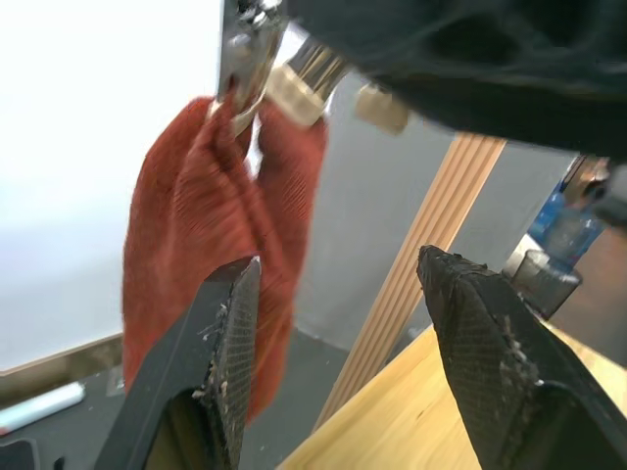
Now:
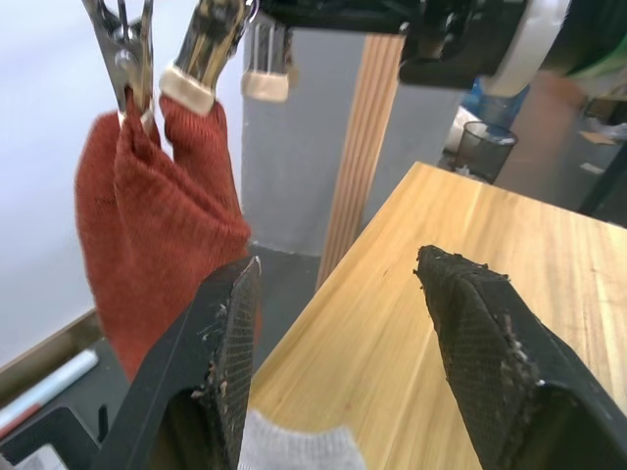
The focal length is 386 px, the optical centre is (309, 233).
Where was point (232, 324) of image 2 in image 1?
on the gripper
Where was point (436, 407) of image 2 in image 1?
out of view
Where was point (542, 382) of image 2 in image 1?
on the gripper
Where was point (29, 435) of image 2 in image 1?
out of view
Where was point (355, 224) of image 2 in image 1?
[392, 335]
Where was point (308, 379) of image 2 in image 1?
out of view
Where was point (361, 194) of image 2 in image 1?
[408, 304]
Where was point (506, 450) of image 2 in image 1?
on the gripper
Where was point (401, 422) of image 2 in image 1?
out of view
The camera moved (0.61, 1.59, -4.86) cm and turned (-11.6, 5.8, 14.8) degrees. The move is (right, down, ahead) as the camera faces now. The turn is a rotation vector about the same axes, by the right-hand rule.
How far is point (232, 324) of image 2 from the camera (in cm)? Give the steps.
Same point in image 1: it moves with the camera, so can't triangulate
Estimated depth ≈ 7.0 cm
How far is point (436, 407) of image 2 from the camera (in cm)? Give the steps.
Same point in image 1: out of view, so can't triangulate
Estimated depth ≈ 26.1 cm
